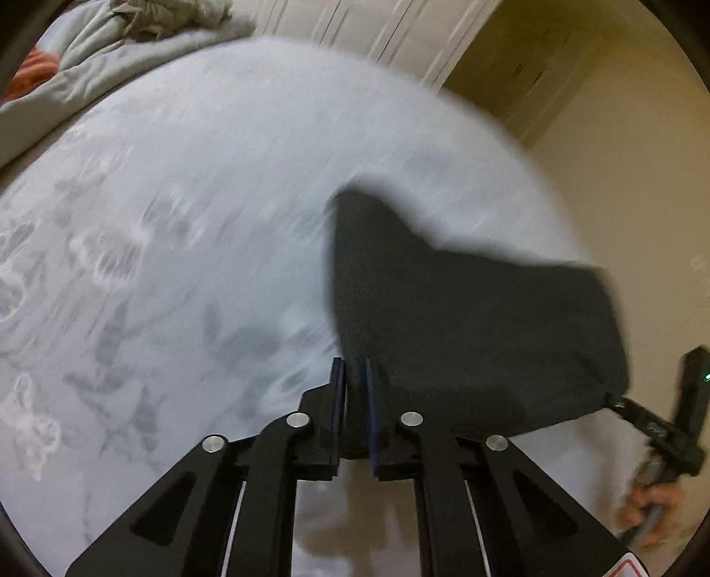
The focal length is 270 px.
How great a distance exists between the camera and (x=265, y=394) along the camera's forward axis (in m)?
0.140

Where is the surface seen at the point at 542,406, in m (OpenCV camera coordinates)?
(0.157, 0.093, 0.180)

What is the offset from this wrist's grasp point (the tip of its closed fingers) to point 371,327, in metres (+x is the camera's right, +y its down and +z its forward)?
(0.010, -0.014, 0.052)

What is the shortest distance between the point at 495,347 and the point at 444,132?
0.560m

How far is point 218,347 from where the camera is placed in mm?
143

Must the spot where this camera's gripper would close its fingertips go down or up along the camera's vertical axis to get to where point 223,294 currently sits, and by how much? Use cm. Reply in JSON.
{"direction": "up", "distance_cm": 3.6}

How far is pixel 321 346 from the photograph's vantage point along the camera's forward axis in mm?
169

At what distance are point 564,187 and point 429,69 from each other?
1425 millimetres

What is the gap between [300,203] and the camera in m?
0.229

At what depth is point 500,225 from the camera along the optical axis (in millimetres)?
372

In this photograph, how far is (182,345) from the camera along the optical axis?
0.439ft

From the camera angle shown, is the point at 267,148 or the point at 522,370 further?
the point at 267,148

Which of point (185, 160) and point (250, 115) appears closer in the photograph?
point (185, 160)

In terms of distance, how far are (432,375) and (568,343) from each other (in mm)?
179

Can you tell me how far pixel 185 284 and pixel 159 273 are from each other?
0.023 m

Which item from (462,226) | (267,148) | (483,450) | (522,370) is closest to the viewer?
(483,450)

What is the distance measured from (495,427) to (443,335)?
0.081 meters

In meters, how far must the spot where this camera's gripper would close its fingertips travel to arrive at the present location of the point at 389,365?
0.046

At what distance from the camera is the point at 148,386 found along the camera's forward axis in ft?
0.371

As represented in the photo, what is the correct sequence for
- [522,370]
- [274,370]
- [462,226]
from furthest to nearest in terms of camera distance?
1. [462,226]
2. [522,370]
3. [274,370]

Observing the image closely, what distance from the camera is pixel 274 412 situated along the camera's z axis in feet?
0.450

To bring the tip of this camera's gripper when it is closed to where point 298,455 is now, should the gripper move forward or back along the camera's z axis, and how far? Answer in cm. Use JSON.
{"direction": "back", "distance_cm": 6.3}

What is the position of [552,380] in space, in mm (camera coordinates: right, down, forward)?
(181, 77, 198)

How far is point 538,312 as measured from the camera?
0.797 ft

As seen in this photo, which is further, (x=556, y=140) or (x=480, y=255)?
(x=556, y=140)

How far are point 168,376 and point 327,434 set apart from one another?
0.106m

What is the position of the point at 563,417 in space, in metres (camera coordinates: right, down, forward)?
(0.191, 0.112, 0.182)
